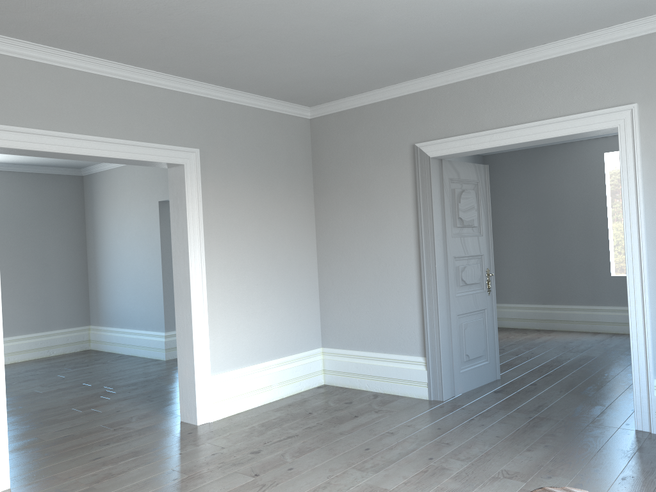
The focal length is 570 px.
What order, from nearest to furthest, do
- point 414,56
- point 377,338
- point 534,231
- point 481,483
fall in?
point 481,483
point 414,56
point 377,338
point 534,231

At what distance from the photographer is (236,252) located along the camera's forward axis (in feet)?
16.1

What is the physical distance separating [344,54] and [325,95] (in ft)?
3.62

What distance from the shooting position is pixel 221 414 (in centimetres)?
464

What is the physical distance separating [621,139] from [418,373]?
2435 mm

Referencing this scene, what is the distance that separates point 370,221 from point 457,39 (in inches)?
73.5

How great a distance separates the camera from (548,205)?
8178 mm

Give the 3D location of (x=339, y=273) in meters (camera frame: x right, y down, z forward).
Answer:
(0.12, 0.31, 5.51)

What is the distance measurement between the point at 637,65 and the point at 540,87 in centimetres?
65

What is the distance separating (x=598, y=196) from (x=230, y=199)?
5.37m

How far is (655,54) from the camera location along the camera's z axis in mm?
3745

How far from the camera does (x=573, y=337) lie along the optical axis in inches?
293

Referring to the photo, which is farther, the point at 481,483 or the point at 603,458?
the point at 603,458

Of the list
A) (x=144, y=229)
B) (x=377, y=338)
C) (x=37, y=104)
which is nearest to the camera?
(x=37, y=104)

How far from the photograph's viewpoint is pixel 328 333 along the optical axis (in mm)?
5623

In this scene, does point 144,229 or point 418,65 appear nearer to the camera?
point 418,65

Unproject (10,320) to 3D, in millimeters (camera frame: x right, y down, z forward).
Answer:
(-4370, 1078, 7820)

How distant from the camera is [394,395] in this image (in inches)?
199

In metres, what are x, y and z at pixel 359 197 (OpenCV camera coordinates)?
(0.29, -0.42, 5.34)

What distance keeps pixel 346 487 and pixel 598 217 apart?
6.06 metres

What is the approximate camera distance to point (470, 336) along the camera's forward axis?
512 cm

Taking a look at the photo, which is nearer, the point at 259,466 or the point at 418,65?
the point at 259,466

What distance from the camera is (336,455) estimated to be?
12.1 feet
